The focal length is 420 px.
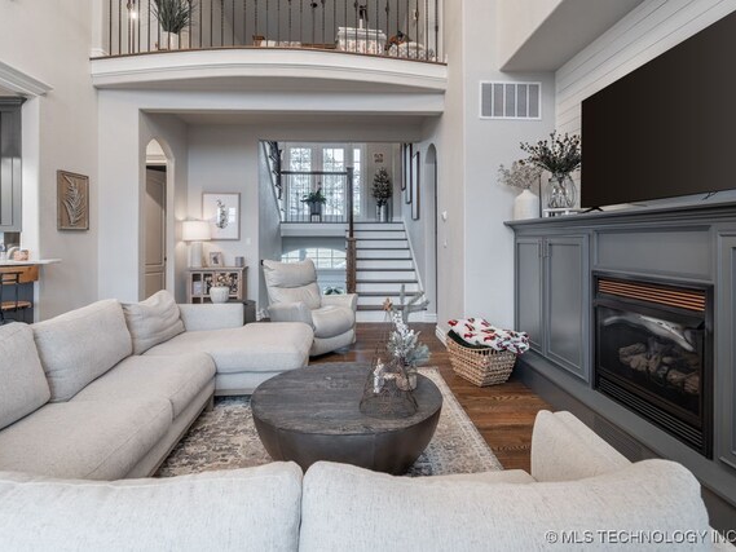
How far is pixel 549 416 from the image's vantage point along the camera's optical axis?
1218mm

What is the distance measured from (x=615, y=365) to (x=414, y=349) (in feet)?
4.60

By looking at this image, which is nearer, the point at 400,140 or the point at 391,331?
the point at 391,331

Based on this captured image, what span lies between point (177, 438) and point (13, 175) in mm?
3437

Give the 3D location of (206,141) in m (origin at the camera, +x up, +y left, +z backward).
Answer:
(2.05, 2.47, -6.46)

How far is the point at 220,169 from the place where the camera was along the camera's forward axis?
647 cm

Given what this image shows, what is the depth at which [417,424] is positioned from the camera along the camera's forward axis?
1873mm

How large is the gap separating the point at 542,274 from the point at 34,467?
3.47m

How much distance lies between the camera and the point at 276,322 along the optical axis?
419 centimetres

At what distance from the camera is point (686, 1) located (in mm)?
2693

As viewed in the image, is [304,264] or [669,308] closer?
[669,308]

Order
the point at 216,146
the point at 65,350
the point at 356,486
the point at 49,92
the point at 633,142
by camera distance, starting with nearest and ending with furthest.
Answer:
the point at 356,486 → the point at 65,350 → the point at 633,142 → the point at 49,92 → the point at 216,146

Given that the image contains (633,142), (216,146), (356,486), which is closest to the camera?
(356,486)

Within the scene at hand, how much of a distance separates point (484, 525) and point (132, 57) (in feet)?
18.3

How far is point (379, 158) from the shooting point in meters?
11.2

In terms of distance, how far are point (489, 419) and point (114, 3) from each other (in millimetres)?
6688

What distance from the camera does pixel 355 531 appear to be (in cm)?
59

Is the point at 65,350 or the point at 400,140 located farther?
the point at 400,140

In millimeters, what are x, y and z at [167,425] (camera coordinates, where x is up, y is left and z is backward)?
(-713, 953, -2011)

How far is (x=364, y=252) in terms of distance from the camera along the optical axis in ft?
26.6

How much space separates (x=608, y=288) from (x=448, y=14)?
397 cm

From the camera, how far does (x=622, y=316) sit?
2.62 metres

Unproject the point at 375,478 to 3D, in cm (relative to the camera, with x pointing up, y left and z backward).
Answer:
(-32, -1, -66)
